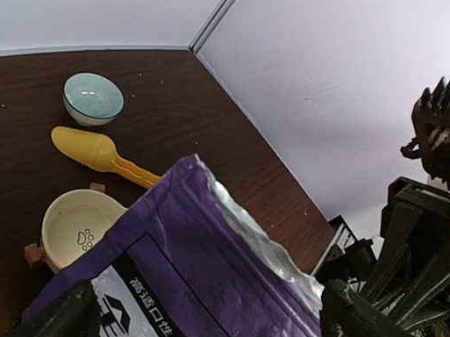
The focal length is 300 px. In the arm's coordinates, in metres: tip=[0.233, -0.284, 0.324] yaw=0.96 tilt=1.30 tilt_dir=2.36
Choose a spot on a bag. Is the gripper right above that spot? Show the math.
Bag: pixel (200, 270)
Going straight down, the gripper lands at: (153, 322)
Gap right in the image ≈ 0.007 m
Gap up in the image ≈ 0.020 m
Image right, in the arm's axes = (cos(yaw), sin(yaw)) = (cos(0.96), sin(0.96)) = (0.574, 0.819)
Image up, in the arm's axes = (-sin(yaw), cos(yaw)) = (-0.819, 0.574)
Move = gap right × image right + gap up × image up = 0.007 × (0.574, 0.819) + 0.020 × (-0.819, 0.574) = (-0.012, 0.017) m
Target = tip + move = (0.233, -0.284) + (-0.012, 0.017) = (0.221, -0.267) m
Distance to move = √((-0.012)² + 0.017²) = 0.021 m
Lined up (within 0.02 m)? 0.021 ≥ 0.02, so no
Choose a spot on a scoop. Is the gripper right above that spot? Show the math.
Scoop: pixel (96, 151)
Going straight down, the gripper lands at: (153, 322)
Gap right in the image ≈ -0.045 m
Gap up in the image ≈ 0.286 m
Image right, in the arm's axes = (cos(yaw), sin(yaw)) = (cos(0.96), sin(0.96)) = (0.574, 0.819)
Image up, in the arm's axes = (-sin(yaw), cos(yaw)) = (-0.819, 0.574)
Move = gap right × image right + gap up × image up = -0.045 × (0.574, 0.819) + 0.286 × (-0.819, 0.574) = (-0.260, 0.127) m
Target = tip + move = (0.233, -0.284) + (-0.260, 0.127) = (-0.027, -0.157) m
Distance to move = √((-0.260)² + 0.127²) = 0.289 m
Lined up (within 0.02 m)? 0.289 ≥ 0.02, so no
